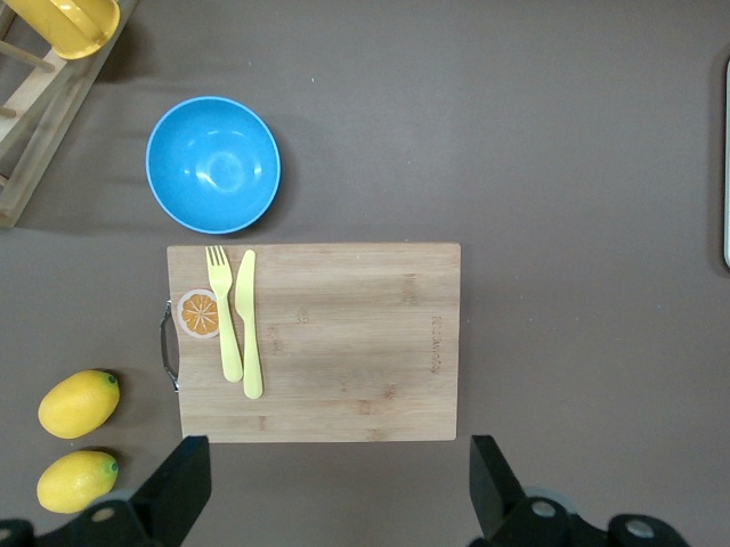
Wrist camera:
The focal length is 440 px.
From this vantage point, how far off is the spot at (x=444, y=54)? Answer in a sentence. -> The spot at (x=444, y=54) appears at a camera distance of 47.4 centimeters.
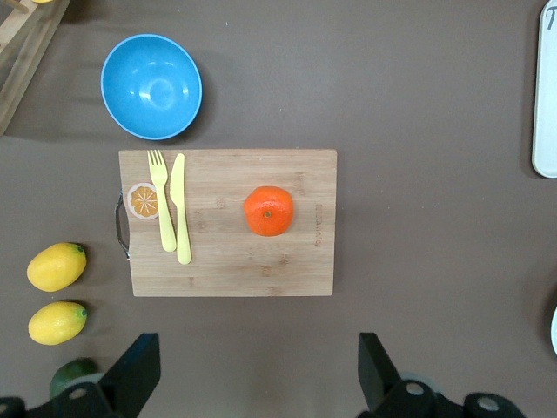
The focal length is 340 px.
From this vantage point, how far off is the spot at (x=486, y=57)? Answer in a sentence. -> The spot at (x=486, y=57) appears at a camera distance of 49.5 centimeters.
